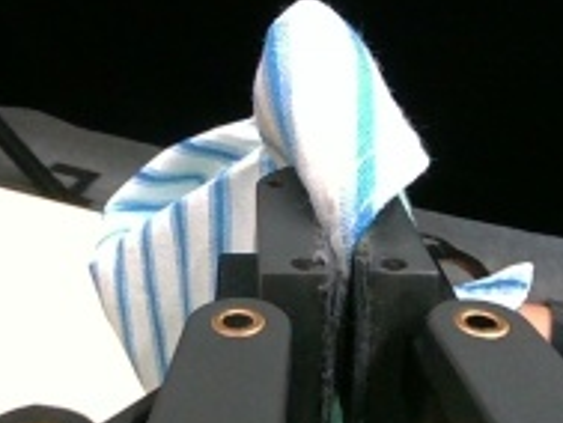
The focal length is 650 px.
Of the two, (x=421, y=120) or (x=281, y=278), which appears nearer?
(x=281, y=278)

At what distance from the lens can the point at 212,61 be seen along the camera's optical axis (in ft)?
4.664

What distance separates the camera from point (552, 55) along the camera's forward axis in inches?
50.77

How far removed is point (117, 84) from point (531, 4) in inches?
36.02

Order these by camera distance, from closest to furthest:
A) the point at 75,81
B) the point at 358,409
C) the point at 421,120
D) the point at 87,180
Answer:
1. the point at 358,409
2. the point at 421,120
3. the point at 75,81
4. the point at 87,180

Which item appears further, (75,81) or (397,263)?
(75,81)

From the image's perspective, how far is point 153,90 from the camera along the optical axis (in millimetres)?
1496

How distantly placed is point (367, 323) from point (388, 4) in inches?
50.86

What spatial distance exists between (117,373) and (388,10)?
3.470ft

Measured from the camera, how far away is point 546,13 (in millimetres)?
1246

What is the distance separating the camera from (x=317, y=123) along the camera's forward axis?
3.77 inches

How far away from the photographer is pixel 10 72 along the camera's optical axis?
1.546 m

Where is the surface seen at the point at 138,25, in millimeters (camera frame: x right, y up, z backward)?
(-319, 415, -1410)

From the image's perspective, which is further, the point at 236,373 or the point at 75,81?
the point at 75,81

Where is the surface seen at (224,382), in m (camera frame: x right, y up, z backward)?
(-0.005, -0.016, -0.063)

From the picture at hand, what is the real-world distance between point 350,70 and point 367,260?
0.034 meters

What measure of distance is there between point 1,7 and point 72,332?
1252 millimetres

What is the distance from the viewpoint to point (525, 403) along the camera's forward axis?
0.062 metres

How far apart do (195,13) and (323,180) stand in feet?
4.448

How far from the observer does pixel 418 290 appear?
8.1cm

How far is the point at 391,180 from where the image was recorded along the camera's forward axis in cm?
9.5

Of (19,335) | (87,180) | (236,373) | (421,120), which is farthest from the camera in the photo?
(87,180)

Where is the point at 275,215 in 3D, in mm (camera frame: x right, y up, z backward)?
(-1, -1, -93)
